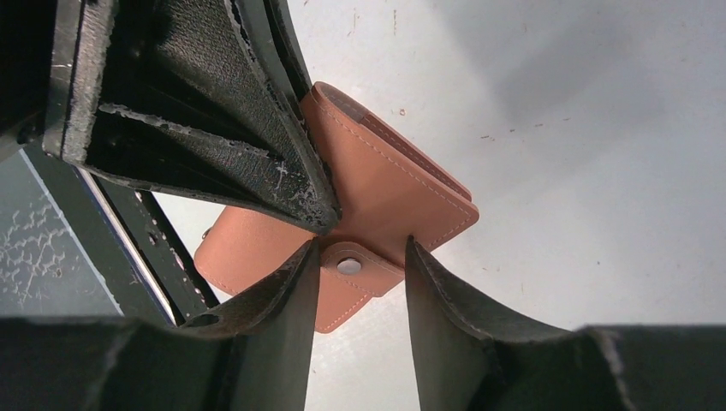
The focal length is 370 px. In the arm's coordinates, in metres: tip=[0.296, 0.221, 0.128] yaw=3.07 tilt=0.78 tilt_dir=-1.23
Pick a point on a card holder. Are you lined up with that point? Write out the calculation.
Card holder: pixel (401, 199)
Where the gripper would land if lowered straight down: (362, 247)
Error right in the image ≈ 0.018 m
Error up in the image ≈ 0.022 m
Image right, in the arm's axes = (cos(yaw), sin(yaw)) = (cos(3.07), sin(3.07)) = (-0.997, 0.072)
Image up, in the arm's axes = (-sin(yaw), cos(yaw)) = (-0.072, -0.997)
Move = error right * image right + error up * image up = 0.018 * (-0.997, 0.072) + 0.022 * (-0.072, -0.997) = (-0.020, -0.021) m
Goal = tip + move = (0.296, 0.221) + (-0.020, -0.021) = (0.276, 0.200) m
Length of the move = sqrt((-0.020)^2 + (-0.021)^2) = 0.029 m
Lined up (within 0.02 m)? 0.029 >= 0.02, so no
